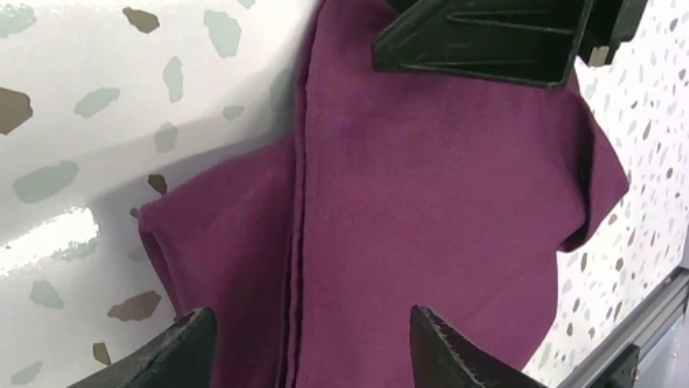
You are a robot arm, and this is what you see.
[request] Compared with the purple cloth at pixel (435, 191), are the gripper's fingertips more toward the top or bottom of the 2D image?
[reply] bottom
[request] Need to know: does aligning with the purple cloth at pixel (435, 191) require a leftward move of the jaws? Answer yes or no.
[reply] no
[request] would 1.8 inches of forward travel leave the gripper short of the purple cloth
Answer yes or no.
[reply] yes
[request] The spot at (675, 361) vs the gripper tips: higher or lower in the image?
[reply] lower
